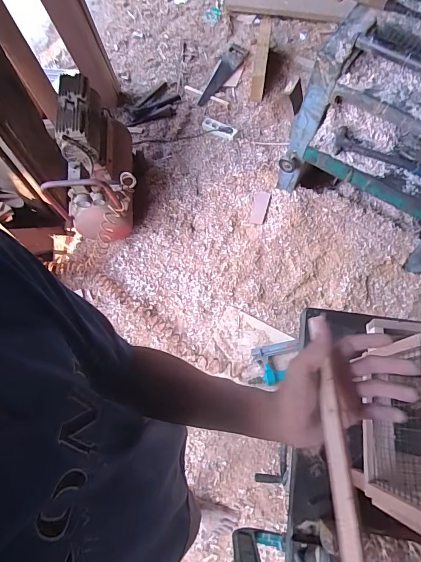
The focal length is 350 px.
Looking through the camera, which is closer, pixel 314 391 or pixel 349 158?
pixel 314 391

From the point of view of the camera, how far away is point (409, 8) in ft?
3.318

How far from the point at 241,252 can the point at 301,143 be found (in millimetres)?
495

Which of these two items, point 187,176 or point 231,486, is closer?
point 231,486

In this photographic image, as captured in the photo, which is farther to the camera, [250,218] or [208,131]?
[208,131]

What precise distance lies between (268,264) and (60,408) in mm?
1287

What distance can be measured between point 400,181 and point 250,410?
2.982 ft

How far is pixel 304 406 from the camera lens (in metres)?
0.347

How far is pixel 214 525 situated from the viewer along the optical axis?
3.996 ft

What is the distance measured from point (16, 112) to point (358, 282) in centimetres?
149.8

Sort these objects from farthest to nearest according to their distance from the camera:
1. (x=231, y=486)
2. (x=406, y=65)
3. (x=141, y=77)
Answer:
(x=141, y=77) > (x=231, y=486) > (x=406, y=65)

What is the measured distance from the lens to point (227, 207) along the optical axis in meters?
1.631

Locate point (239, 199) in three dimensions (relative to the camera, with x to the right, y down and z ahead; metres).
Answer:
(0.135, -0.374, 1.620)

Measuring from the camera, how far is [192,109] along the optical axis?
2.092 m

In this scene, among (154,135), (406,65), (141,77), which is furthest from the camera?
(141,77)

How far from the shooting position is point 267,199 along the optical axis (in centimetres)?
153.9

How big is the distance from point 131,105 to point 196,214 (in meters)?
0.999

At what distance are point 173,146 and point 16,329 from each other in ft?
6.013

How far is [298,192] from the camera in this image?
1484 mm

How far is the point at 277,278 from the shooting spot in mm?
1470

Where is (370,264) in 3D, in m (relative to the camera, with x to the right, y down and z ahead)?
(0.648, -0.068, 1.432)

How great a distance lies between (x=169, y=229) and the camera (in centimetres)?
161.4

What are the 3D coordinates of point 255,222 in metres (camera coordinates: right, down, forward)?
(0.195, -0.257, 1.548)
